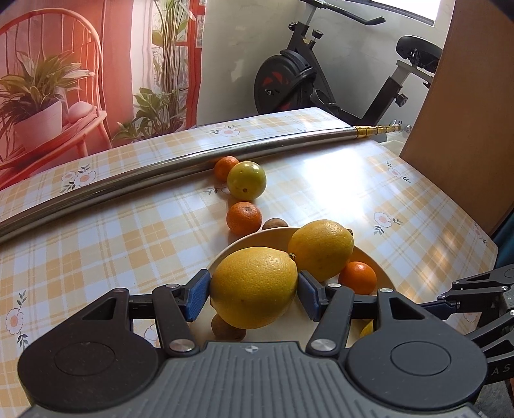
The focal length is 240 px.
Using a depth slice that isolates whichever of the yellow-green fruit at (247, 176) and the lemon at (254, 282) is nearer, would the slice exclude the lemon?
No
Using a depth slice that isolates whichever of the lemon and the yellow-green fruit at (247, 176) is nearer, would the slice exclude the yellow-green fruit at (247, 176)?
Yes
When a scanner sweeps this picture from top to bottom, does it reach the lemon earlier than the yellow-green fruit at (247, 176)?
No
